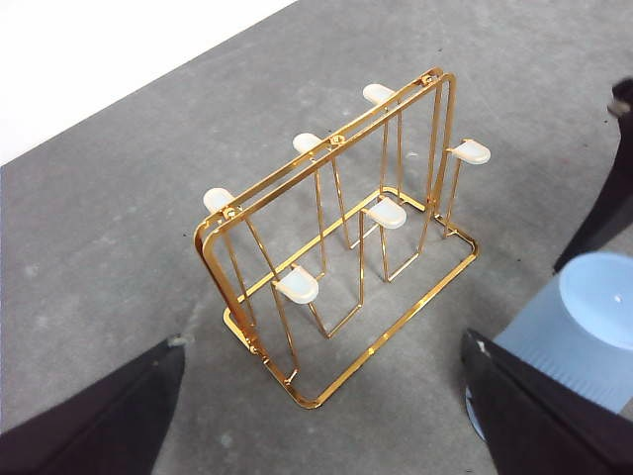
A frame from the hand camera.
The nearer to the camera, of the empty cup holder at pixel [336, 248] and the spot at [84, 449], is the spot at [84, 449].
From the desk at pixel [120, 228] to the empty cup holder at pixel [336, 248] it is 25 cm.
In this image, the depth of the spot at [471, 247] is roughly 45 cm.
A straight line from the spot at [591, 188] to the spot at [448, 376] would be 27 cm long.
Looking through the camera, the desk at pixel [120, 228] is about 51 cm away.
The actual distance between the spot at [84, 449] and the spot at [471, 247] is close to 41 cm.
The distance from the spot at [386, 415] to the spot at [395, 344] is 6 cm.
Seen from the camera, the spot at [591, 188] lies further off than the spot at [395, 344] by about 8 cm.
